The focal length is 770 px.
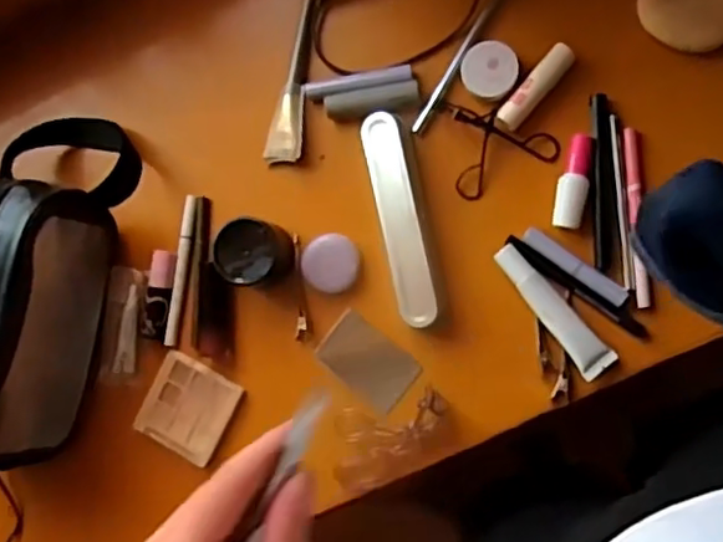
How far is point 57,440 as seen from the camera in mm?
628

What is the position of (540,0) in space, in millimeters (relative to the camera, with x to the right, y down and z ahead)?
(138, -209, 587)

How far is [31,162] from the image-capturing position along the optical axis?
693 millimetres

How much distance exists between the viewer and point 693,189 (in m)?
0.260

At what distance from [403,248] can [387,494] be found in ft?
1.693

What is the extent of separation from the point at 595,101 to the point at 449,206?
13.5 centimetres

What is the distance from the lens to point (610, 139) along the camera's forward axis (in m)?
0.568

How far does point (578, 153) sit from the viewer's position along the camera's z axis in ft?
1.869

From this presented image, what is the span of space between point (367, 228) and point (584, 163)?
173 millimetres

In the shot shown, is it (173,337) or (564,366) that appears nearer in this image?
(564,366)

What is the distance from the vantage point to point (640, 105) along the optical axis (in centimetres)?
56.7

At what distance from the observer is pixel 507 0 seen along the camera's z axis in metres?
0.592

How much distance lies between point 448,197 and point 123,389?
0.312 meters

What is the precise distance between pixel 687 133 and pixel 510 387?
23.0cm

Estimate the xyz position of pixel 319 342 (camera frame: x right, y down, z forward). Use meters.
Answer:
(-0.034, 0.057, 0.616)

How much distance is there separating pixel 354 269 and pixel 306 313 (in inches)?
2.05

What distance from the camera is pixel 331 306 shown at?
0.613 m

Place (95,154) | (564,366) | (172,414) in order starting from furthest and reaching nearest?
(95,154) → (172,414) → (564,366)

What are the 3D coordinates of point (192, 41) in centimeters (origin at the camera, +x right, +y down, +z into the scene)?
(-17.6, -23.9, 81.3)

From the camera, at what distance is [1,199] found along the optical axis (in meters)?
0.573

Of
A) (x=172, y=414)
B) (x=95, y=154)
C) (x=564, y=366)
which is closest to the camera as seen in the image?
(x=564, y=366)

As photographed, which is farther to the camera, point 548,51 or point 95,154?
point 95,154
